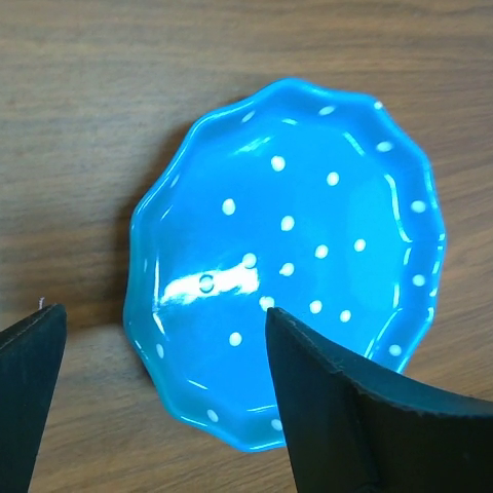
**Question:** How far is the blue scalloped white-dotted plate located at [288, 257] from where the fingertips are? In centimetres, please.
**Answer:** 9.9

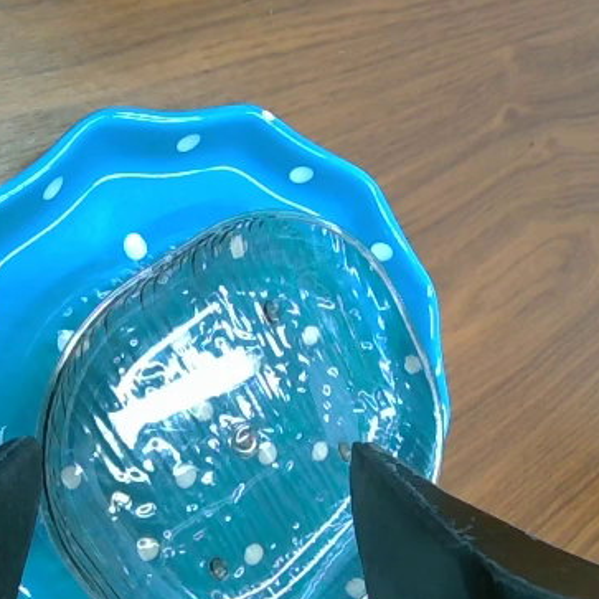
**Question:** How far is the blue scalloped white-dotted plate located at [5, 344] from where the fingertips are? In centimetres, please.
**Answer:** 7.2

